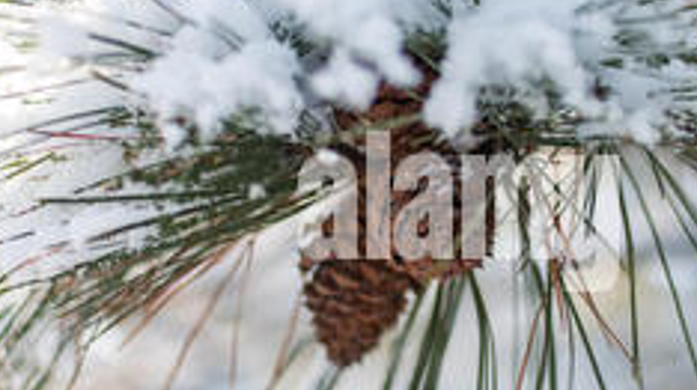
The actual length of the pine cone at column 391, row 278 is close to 8.3 cm.
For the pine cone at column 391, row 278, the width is 4.6 cm.
